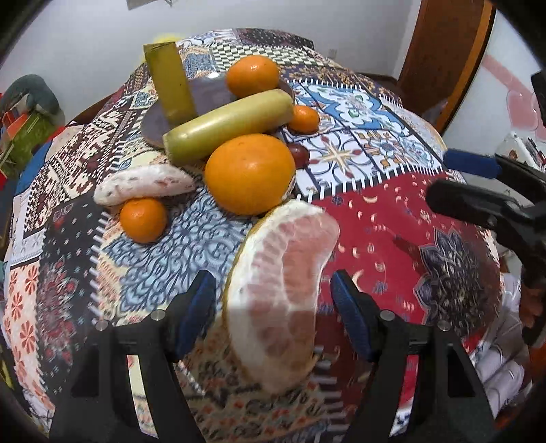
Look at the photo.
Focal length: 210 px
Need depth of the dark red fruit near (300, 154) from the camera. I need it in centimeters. 16.6 cm
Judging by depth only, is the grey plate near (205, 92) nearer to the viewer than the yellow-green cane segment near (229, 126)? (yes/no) no
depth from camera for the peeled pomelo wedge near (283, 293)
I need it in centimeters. 10.2 cm
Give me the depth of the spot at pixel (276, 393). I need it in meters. 0.079 m
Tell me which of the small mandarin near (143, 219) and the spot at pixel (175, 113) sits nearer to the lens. the small mandarin near (143, 219)
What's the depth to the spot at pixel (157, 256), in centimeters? 12.9 cm
